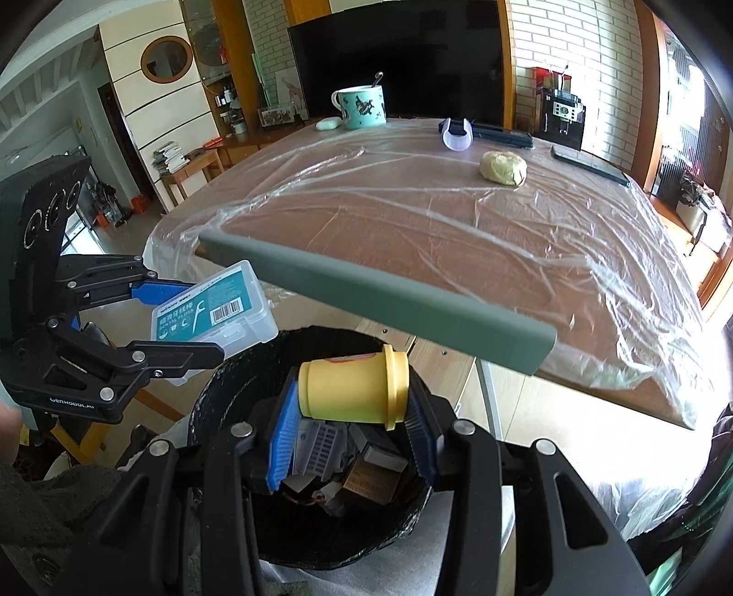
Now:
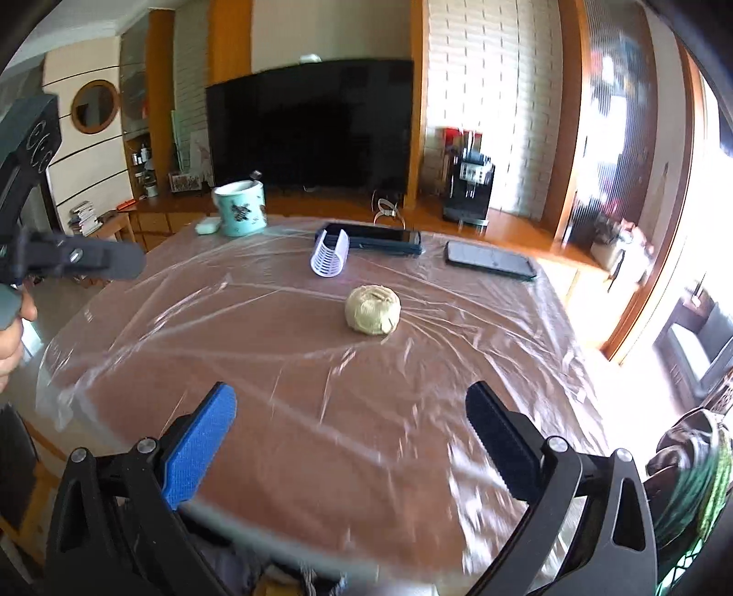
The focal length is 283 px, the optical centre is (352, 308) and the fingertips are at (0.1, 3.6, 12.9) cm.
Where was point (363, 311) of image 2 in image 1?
[498, 162]
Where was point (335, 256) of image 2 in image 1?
[463, 133]
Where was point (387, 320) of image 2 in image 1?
[518, 172]
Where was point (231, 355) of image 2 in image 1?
[381, 189]
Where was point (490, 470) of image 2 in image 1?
[624, 283]
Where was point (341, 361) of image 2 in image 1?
[484, 195]
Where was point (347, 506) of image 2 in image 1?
[510, 284]
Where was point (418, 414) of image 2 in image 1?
[555, 235]
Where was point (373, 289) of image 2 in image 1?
[502, 153]
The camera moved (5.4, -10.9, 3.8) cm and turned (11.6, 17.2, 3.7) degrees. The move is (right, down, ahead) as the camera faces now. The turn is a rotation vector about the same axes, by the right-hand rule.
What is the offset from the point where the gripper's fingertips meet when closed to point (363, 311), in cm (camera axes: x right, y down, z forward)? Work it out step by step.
In image 1: (498, 162)
Lens distortion: too large to triangulate
Estimated depth ≈ 26.4 cm
Right of the camera = (x − centre x) × depth ÷ focal length = (363 − 352) × 26.4 ÷ 283 = 1.0 cm
Down from the camera = (y − centre y) × depth ÷ focal length = (311 − 308) × 26.4 ÷ 283 = 0.3 cm
Offset = (right, down, depth) − fingertips = (1.0, 0.3, 26.4) − (0.1, 3.6, 12.9) = (0.9, -3.3, 13.5) cm
Between the fingers? no
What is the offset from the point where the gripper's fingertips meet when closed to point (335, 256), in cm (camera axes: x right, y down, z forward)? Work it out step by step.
In image 1: (463, 133)
Lens distortion: too large to triangulate
Estimated depth ≈ 33.6 cm
Right of the camera ≈ -2.1 cm
Down from the camera ≈ -6.3 cm
Offset = (right, down, depth) − fingertips = (-2.1, -6.3, 33.6) − (0.1, 3.6, 12.9) = (-2.2, -9.9, 20.7) cm
Between the fingers? no
